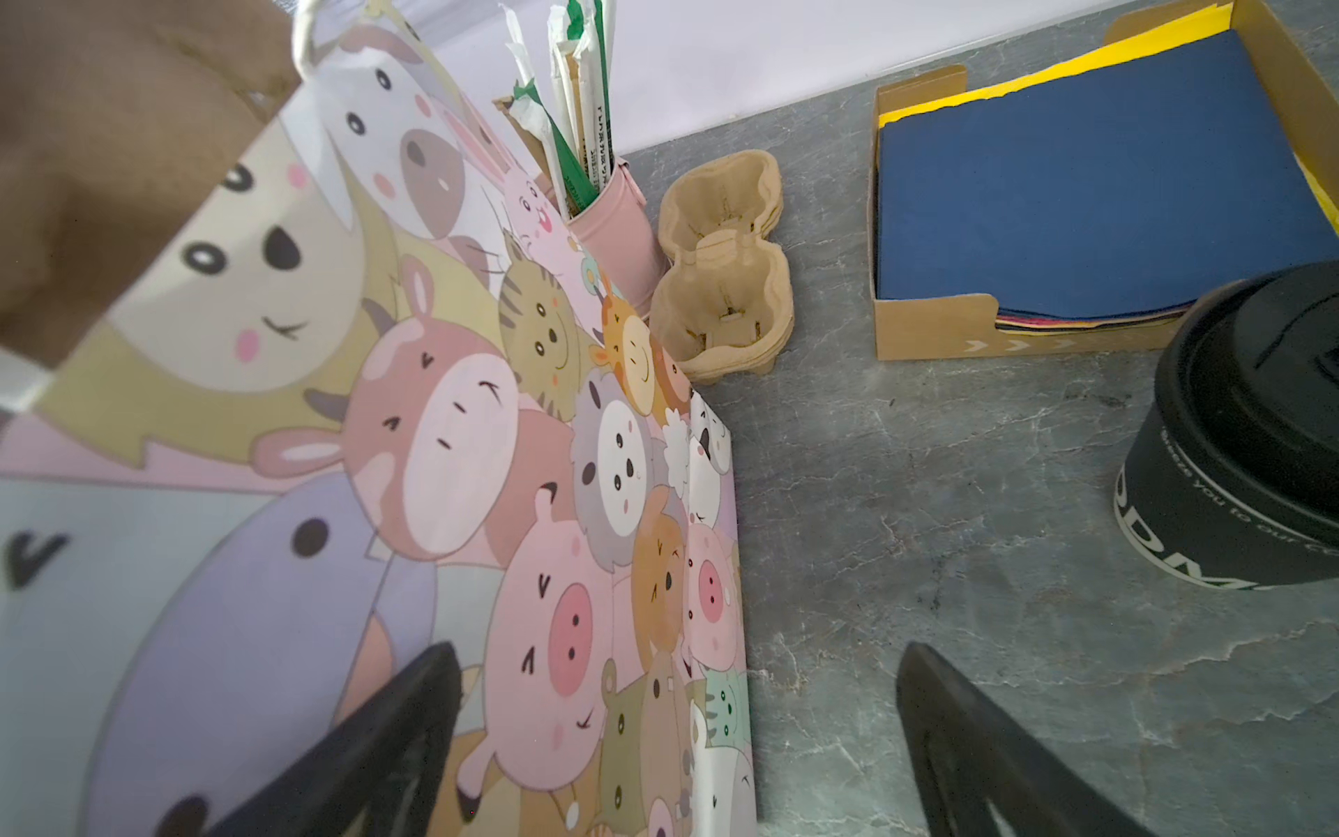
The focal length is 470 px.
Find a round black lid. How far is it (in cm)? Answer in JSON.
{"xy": [1234, 379], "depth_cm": 14.0}
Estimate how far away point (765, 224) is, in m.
0.360
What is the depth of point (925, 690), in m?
0.081
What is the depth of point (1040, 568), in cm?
23.5
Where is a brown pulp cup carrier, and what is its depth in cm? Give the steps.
Pixel: (722, 303)
Edge pixels: (666, 273), (786, 260)
Size in the image = √((786 - 666)² + (273 - 260)²) = 121 px
Physical size ≈ 9.4 cm
Distance from the camera = focal length × physical size / size in the image = 470 × 9.4 / 121 = 36.5 cm
